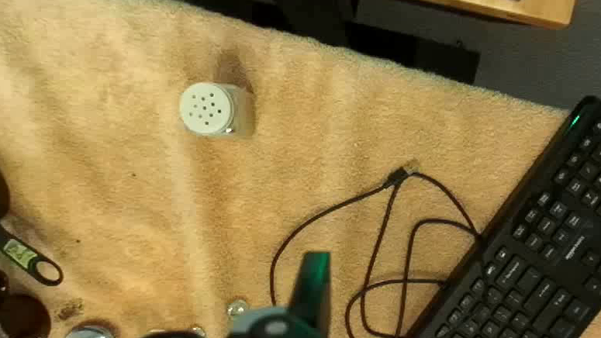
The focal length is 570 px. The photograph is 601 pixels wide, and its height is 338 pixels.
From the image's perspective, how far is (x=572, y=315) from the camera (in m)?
0.520

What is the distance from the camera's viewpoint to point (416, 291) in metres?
0.548

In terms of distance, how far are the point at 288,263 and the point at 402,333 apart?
0.135 meters

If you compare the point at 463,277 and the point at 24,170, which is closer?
the point at 463,277

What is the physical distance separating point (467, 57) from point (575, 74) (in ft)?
0.864

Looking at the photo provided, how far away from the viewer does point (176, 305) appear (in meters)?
0.577

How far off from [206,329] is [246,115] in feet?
0.717

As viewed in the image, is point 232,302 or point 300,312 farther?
point 232,302

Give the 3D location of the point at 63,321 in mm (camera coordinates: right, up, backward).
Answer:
(-234, -153, -591)

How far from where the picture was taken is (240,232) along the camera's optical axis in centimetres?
56.6

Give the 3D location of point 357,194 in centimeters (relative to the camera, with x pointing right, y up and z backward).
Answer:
(5.6, -2.5, -55.0)

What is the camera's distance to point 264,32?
55.6 centimetres

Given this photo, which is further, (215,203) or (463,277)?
(215,203)

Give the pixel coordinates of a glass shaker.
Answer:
[207, 109]

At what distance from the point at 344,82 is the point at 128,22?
0.691 feet

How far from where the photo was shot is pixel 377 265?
551 millimetres

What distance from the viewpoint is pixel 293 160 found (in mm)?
556

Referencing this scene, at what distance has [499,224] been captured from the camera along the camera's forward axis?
1.711ft
